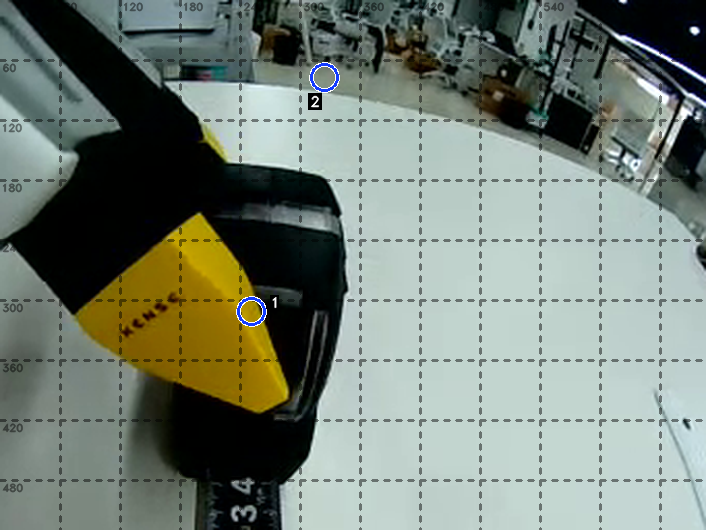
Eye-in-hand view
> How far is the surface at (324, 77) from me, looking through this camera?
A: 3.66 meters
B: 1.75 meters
A
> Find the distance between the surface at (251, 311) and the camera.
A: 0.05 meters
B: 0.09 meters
B
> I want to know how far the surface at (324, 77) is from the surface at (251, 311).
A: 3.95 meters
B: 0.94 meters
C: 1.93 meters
A
